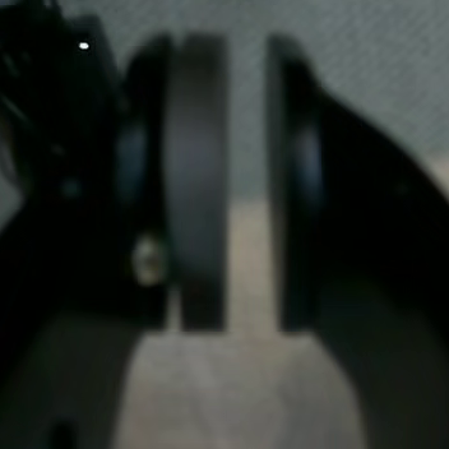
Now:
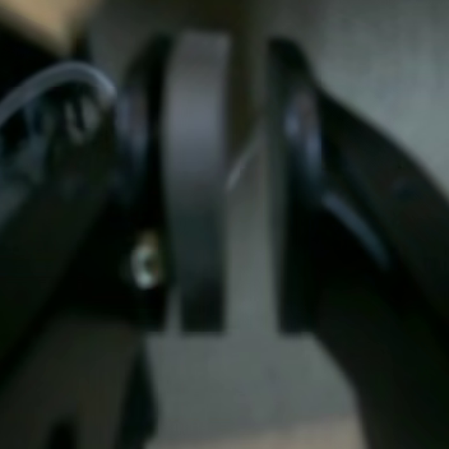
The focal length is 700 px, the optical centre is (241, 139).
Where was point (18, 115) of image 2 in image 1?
out of view
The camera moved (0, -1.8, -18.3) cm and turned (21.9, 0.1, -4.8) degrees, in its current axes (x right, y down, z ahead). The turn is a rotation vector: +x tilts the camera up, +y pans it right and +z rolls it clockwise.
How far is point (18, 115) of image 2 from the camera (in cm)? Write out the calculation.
Same point in image 1: out of view, so can't triangulate
Depth by eye ≈ 75.9 cm
